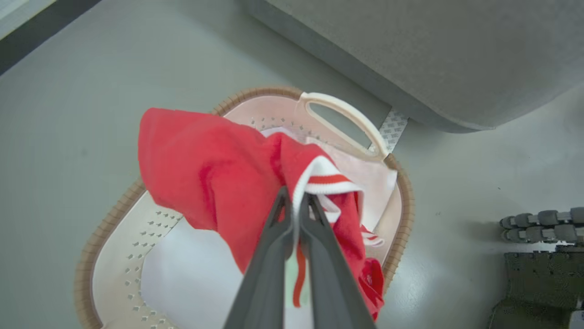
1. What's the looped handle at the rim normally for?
It's for gripping the container to lift or carry it.
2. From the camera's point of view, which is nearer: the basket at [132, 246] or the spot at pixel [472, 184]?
The basket at [132, 246].
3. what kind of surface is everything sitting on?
Smooth, plain gray-green floor or similar surface
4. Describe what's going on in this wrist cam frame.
A gripper is holding a bunched-up red fabric item with white and red striped trim. Below it is a pale oval basket with a tan rim, with some light-colored fabric inside. A gray rounded object sits at the top right, and part of a dark segmented object shows at the right edge.
